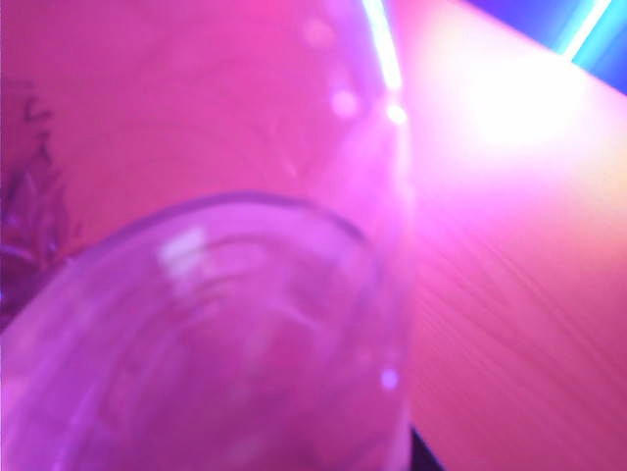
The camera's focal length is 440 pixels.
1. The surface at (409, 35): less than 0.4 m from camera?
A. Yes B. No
B.
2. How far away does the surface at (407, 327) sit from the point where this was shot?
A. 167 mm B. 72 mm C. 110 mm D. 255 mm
D.
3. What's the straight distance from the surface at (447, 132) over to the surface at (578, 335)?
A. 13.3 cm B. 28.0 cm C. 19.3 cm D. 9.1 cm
C.
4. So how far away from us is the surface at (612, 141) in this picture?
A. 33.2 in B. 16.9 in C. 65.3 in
B.
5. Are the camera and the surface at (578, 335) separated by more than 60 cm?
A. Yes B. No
B.
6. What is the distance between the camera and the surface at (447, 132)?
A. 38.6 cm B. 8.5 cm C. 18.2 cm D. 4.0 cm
A.
